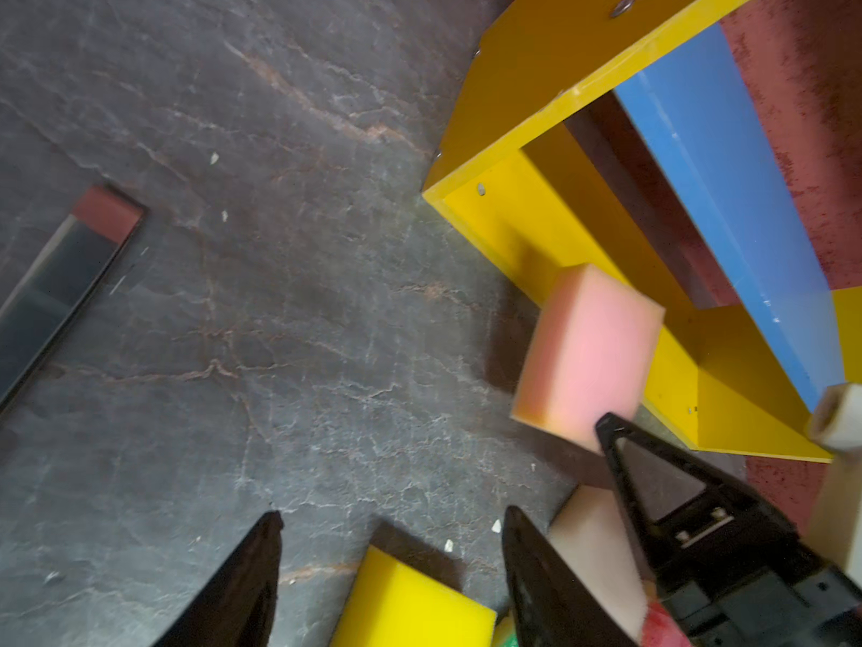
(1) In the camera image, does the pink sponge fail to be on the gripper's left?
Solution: Yes.
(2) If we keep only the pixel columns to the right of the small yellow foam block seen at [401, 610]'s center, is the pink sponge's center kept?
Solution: Yes.
